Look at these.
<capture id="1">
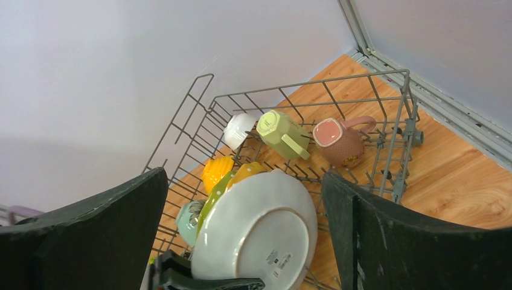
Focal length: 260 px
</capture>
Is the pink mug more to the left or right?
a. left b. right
b

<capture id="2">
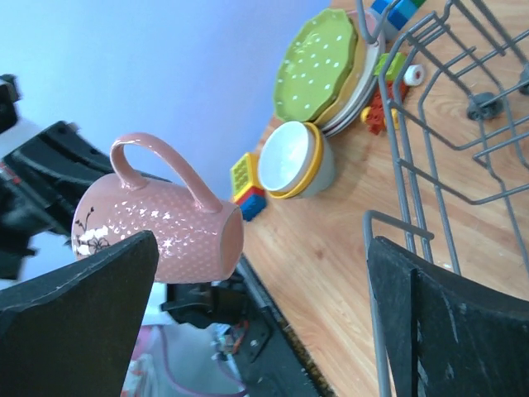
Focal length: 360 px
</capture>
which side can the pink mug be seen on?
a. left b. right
a

